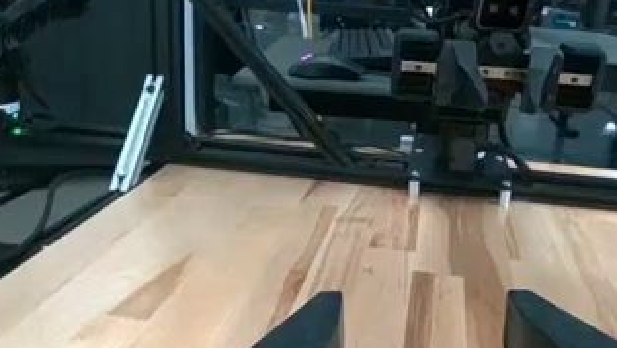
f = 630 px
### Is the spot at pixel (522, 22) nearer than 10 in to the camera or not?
no

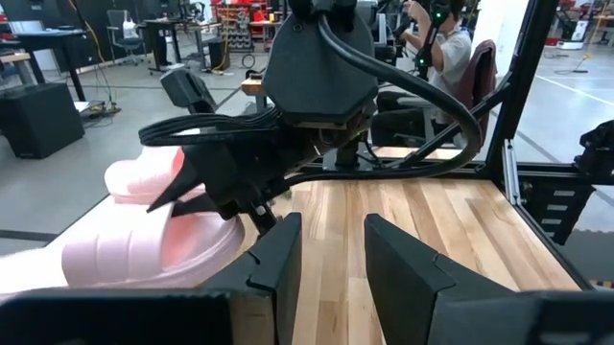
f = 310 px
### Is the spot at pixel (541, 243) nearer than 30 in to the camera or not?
yes

